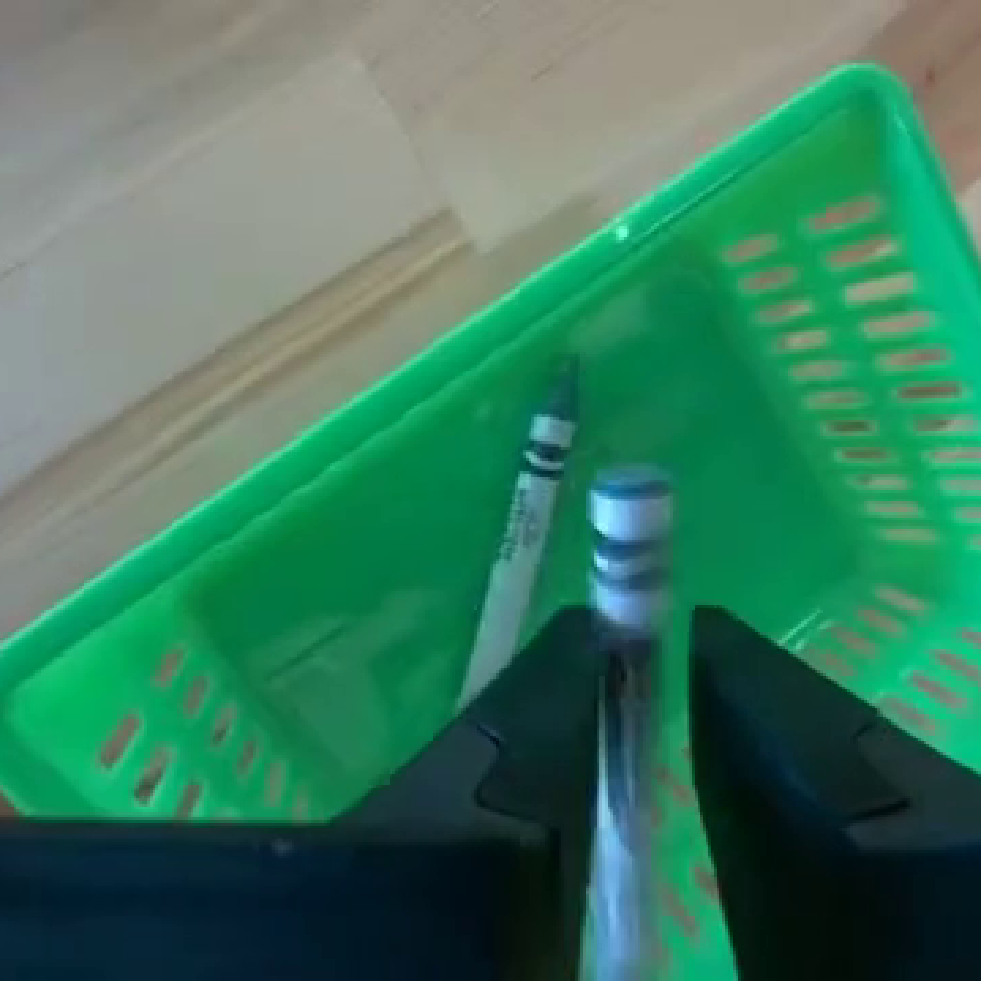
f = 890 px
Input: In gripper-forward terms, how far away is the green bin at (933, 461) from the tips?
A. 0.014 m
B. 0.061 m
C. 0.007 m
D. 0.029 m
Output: B.
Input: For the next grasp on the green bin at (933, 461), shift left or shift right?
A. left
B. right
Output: B.
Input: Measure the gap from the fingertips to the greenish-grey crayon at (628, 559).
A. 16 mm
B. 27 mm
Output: A.
